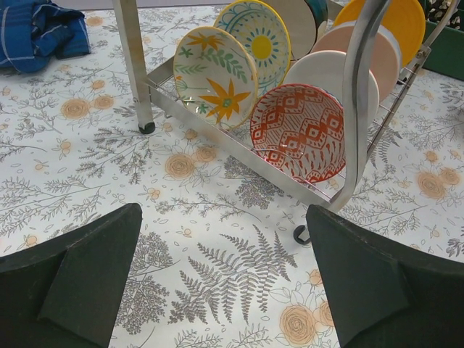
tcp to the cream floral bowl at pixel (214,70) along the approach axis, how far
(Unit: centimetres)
26.3

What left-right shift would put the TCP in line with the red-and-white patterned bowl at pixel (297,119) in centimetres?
right: 8.5

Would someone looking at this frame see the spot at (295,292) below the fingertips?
yes

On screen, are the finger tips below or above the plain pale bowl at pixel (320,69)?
below

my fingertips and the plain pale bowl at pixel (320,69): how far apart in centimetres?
24.8

